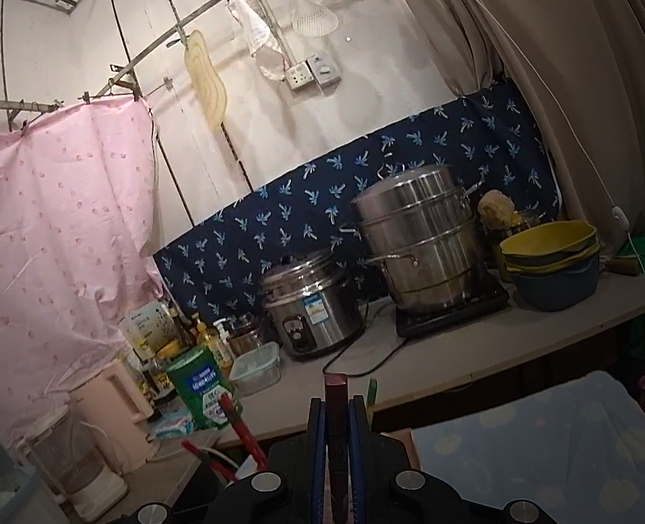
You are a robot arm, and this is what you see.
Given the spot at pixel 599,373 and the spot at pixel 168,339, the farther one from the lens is the spot at pixel 168,339.
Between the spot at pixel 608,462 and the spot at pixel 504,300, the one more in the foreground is the spot at pixel 608,462.
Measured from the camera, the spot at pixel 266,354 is 0.997 m away.
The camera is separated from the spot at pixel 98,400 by 0.673 m.
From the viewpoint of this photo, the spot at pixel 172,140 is 1.363 m away.
